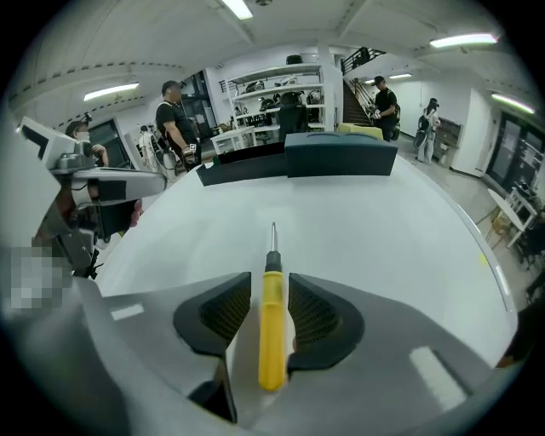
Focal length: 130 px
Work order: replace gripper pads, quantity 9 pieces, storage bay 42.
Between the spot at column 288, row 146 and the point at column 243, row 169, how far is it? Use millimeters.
113 mm or so.

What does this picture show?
A wide-angle view shows a gripper's dark jaws around a yellow-handled tool over a white table, with people and shelves in the room behind.

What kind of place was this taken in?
An indoor workshop or lab

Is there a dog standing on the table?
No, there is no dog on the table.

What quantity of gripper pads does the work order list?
9 pieces

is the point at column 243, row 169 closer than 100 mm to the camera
no

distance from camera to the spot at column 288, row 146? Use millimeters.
That's 225 mm.

